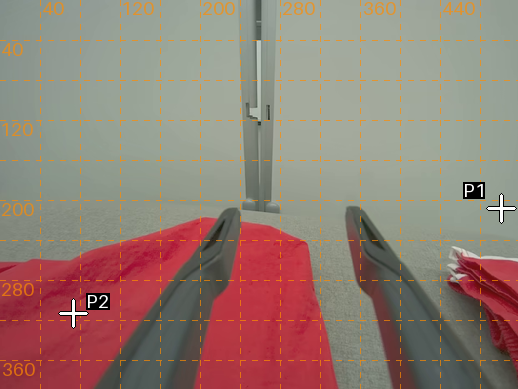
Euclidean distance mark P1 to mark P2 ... 87.2 centimetres
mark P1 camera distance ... 62.0 centimetres
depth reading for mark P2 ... 23.3 centimetres
